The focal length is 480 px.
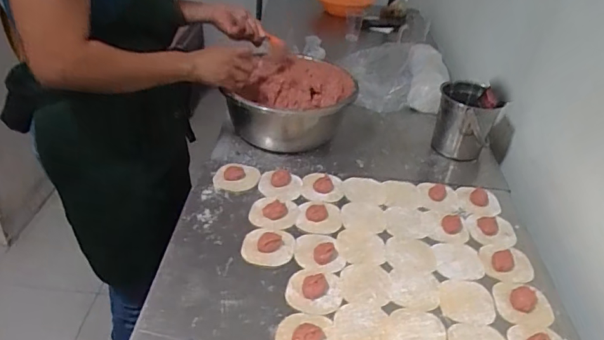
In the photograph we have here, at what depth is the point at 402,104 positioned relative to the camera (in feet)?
3.72

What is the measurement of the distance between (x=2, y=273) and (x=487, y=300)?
64.60 inches

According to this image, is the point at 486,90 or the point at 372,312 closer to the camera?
the point at 372,312

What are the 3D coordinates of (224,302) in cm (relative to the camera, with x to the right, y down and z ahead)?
(-10.6, 18.3, 65.5)

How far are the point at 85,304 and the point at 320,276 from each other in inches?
50.07

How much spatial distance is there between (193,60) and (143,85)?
11.0cm

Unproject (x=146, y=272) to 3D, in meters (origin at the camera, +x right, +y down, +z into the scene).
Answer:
(-0.337, 0.222, 1.033)

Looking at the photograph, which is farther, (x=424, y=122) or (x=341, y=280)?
(x=424, y=122)

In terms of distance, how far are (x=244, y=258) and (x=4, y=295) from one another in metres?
1.36

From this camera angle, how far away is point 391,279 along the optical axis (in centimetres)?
71.5

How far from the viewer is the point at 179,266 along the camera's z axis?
0.70m

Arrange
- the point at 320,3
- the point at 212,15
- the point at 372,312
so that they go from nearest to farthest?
the point at 372,312, the point at 212,15, the point at 320,3

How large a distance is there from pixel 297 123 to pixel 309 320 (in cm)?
37.5

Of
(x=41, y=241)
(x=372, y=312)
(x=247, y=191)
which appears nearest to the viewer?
(x=372, y=312)

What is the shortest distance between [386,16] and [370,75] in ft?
1.17

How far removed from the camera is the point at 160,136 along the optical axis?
2.840 ft

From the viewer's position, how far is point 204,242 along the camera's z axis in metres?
0.74

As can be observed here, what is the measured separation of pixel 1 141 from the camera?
1.52 m

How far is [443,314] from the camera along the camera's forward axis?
670mm

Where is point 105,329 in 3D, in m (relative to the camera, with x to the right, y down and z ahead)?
(-0.676, 0.549, 1.638)

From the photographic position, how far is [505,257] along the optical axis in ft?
2.48

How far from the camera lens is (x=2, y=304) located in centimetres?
164.9

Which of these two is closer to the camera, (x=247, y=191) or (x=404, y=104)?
(x=247, y=191)
